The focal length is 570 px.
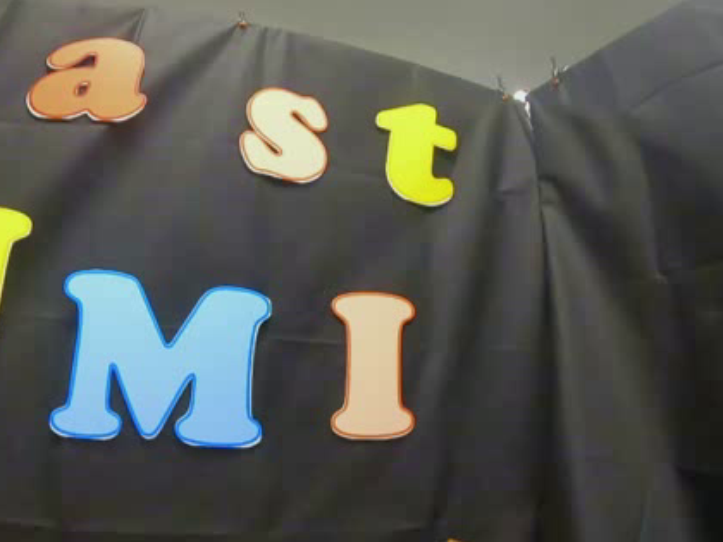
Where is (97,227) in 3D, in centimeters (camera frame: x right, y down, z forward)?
(-46.4, -9.5, 91.0)

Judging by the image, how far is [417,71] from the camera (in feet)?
4.781

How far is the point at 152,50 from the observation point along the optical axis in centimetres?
109.0

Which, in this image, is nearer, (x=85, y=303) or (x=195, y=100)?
(x=85, y=303)

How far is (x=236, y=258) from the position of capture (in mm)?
1015

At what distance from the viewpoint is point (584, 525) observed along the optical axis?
2.911ft

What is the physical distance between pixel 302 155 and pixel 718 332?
91.8cm

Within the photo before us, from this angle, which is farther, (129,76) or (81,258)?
(129,76)

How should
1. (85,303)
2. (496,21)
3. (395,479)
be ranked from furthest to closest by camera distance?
(496,21), (395,479), (85,303)

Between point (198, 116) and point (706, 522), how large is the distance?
1.306 m

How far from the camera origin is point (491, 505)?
1.015 meters

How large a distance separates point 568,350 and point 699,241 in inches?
14.87

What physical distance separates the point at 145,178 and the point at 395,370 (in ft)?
2.090

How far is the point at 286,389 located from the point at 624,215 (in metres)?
0.834

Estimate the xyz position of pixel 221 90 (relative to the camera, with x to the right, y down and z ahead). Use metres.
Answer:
(-0.290, -0.451, 1.128)

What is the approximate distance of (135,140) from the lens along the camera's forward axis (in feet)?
3.275

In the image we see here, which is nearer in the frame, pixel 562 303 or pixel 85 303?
pixel 85 303

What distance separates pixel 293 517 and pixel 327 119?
949 millimetres

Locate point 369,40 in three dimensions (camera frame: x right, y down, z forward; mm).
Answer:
(86, -1513, 2981)

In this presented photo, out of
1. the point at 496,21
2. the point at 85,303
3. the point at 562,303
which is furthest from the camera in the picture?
the point at 496,21

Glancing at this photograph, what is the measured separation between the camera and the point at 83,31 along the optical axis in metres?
1.034

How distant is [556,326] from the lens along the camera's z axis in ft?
3.774

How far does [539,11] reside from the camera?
2.543 metres
